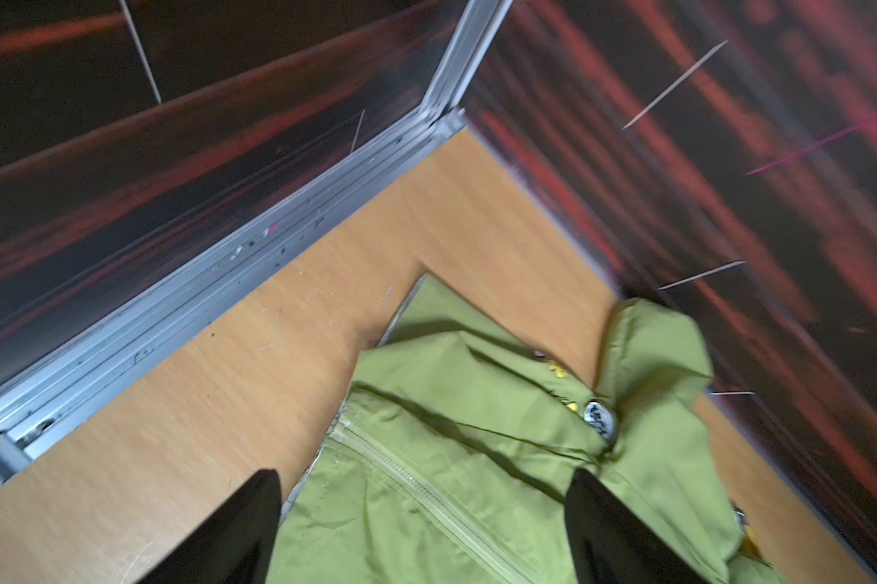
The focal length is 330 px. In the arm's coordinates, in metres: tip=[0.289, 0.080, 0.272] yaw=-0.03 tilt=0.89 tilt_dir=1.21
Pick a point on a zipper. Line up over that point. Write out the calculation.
Zipper: at (421, 490)
Spot straight below the gripper: (318, 453)
Offset right in the image ≈ 0.099 m
Offset up in the image ≈ -0.033 m
Image right, in the arm's axes = (cos(yaw), sin(yaw)) = (cos(-0.03), sin(-0.03)) = (1.000, -0.030)
Image up, in the arm's axes = (-sin(yaw), cos(yaw)) = (0.030, 1.000)
Move = offset right × image right + offset up × image up = 0.099 × (1.000, -0.030) + (-0.033) × (0.030, 1.000) = (0.098, -0.036) m
Target = tip + move = (0.289, 0.080) + (0.098, -0.036) = (0.387, 0.044) m
Length of the move = √(0.098² + (-0.036)²) = 0.104 m
Lined up to begin with (within 0.02 m)? 0.104 ≥ 0.02, so no
